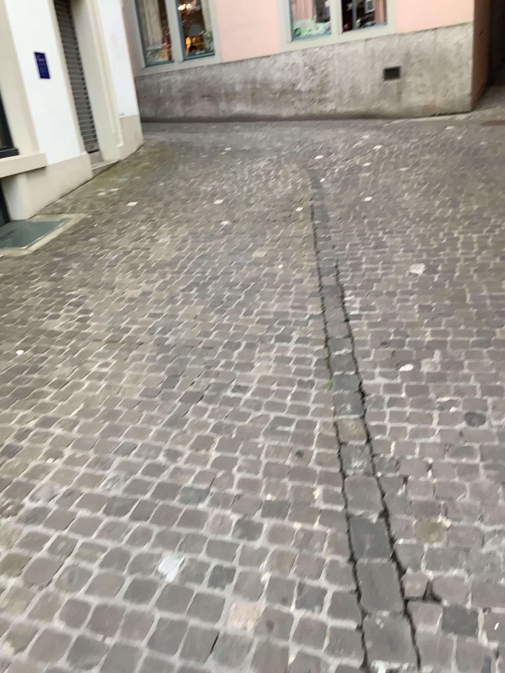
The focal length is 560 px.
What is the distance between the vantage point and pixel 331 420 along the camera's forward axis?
2.37m

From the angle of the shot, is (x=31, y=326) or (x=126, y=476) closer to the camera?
(x=126, y=476)

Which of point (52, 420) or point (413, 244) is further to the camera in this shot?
point (413, 244)

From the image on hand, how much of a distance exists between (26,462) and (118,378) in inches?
25.7

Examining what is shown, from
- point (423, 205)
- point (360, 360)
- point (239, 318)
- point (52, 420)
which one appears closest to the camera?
point (52, 420)

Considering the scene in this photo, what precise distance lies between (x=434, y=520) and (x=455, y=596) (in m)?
0.28

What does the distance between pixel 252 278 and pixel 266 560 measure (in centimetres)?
230

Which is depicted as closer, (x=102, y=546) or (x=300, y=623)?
(x=300, y=623)

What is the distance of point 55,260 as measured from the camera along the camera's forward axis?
4.52 m

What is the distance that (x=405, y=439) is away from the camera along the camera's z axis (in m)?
2.21

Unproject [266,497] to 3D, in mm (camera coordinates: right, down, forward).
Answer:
(51, 598, 2004)

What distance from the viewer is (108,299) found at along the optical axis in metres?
3.70

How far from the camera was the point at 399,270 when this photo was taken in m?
3.64

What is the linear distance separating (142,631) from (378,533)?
778 millimetres

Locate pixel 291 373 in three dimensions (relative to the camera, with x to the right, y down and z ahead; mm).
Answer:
(197, 214, 2721)

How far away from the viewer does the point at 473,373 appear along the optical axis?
251cm

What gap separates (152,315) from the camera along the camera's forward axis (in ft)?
11.2

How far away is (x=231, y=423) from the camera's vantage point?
240cm

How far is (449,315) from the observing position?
3012 mm

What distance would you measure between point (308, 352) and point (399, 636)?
155 cm

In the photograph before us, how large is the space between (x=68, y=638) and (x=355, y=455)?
1.15 m

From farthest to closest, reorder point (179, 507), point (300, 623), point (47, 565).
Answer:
point (179, 507) > point (47, 565) > point (300, 623)

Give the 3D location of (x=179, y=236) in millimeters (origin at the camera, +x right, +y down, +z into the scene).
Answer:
(-614, -784, 4766)
